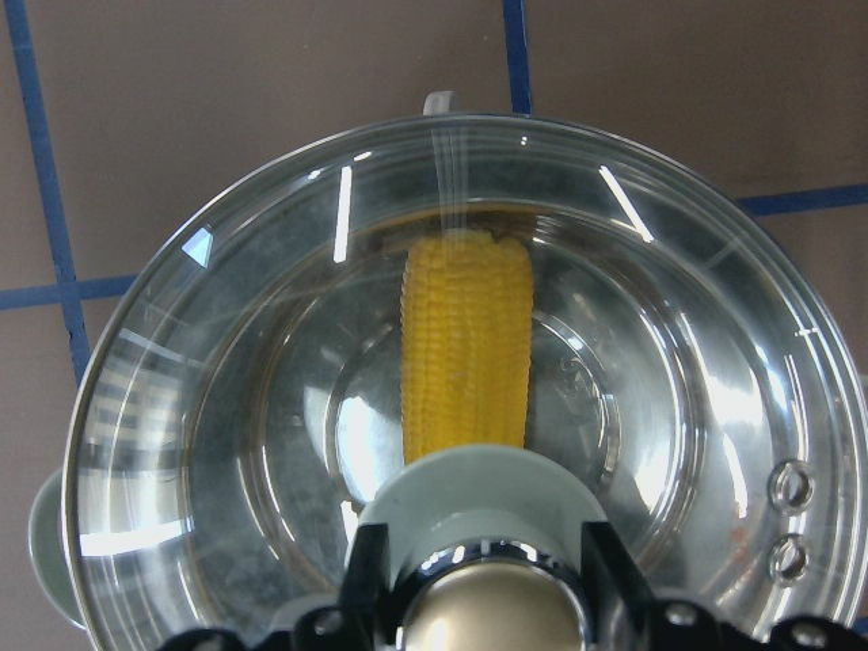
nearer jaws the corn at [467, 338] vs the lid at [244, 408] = The corn.
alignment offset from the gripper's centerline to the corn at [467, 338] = Left by 1 mm, up by 48 mm.
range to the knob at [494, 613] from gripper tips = 29 mm.
